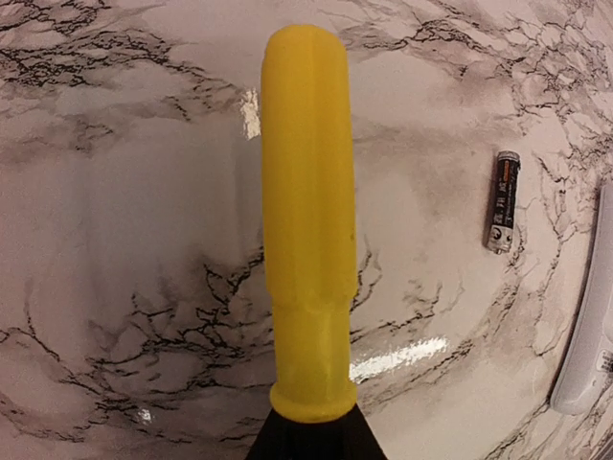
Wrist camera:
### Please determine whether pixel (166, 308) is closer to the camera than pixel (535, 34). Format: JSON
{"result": true}

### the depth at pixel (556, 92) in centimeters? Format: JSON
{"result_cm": 14.0}

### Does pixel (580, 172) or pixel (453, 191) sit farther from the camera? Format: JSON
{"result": "pixel (580, 172)"}

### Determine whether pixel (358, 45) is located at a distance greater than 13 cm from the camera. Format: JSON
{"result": false}

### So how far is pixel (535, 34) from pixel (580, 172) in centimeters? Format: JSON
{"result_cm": 8.9}

